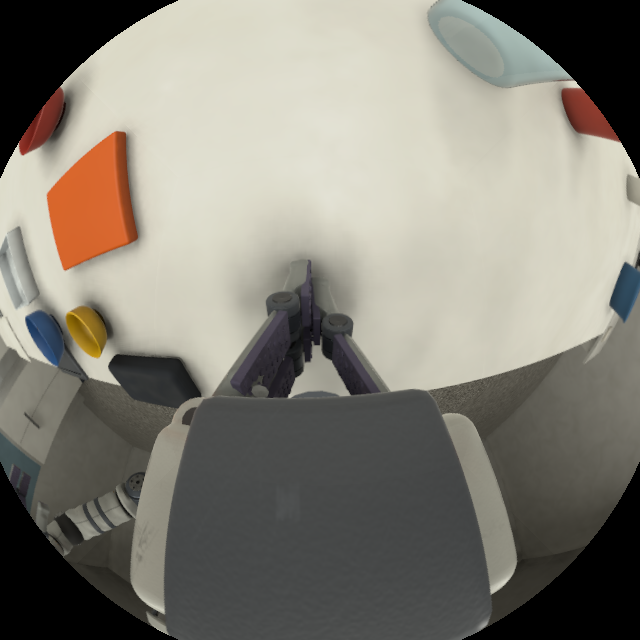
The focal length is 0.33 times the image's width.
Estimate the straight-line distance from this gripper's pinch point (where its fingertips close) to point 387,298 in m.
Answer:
0.062

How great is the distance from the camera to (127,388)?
17.6cm

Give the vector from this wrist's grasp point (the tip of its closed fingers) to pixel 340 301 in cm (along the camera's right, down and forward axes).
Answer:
(2.1, -0.1, 2.3)

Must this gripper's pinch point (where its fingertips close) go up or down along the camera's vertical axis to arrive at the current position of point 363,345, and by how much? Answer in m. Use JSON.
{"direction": "down", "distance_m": 0.035}

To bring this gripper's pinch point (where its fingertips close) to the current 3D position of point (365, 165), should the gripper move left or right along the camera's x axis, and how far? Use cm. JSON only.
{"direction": "right", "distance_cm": 3.3}

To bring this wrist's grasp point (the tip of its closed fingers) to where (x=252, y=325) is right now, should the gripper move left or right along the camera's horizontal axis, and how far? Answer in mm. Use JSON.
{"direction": "left", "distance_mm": 48}

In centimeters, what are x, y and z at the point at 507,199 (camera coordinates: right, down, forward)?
(15.3, -9.8, 10.2)

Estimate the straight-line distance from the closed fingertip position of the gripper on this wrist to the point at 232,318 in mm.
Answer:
70

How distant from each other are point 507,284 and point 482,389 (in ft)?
9.480

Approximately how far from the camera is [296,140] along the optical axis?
0.292ft

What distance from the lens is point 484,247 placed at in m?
0.129

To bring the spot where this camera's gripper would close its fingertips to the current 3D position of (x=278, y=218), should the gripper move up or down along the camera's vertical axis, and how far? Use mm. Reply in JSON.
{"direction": "up", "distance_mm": 50}

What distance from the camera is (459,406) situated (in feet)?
7.392

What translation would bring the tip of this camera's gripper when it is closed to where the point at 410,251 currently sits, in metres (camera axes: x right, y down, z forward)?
(0.069, -0.036, 0.001)

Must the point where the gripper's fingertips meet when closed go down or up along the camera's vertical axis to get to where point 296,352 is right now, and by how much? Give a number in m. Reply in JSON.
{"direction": "down", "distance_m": 0.028}

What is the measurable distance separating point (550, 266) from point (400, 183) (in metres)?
0.227

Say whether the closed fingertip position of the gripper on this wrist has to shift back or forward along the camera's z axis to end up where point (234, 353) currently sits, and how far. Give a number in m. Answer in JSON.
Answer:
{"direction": "forward", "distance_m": 0.049}

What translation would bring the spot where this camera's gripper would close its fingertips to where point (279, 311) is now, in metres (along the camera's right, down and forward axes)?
(-0.010, 0.009, -0.050)

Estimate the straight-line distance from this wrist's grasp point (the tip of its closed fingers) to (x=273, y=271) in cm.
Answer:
3.3

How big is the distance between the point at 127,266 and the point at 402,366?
0.278m
